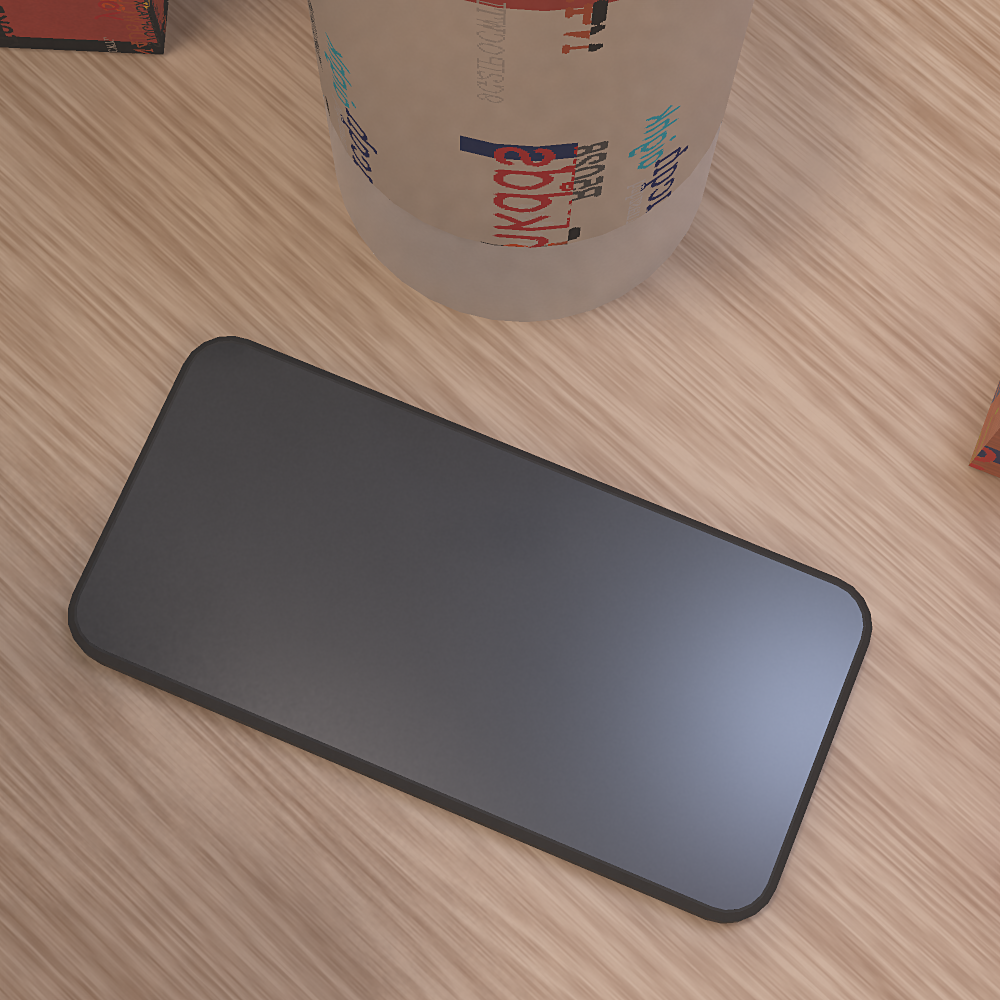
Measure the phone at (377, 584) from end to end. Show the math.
Physical size ≈ 14.0 cm
Endpoints: (127, 480), (821, 769)
Size in pixels = √((821 − 127)² + (769 − 480)²) = 752 px
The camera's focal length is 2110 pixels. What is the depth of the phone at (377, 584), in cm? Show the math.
Depth = focal length × physical size / size in pixels = 2110 × 14.0 / 752 = 39.3 cm
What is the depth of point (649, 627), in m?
0.393
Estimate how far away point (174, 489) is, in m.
0.399
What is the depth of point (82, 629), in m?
0.392
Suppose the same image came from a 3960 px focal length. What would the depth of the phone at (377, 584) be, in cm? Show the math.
Depth = focal length × physical size / size in pixels = 3960 × 14.0 / 752 = 73.7 cm
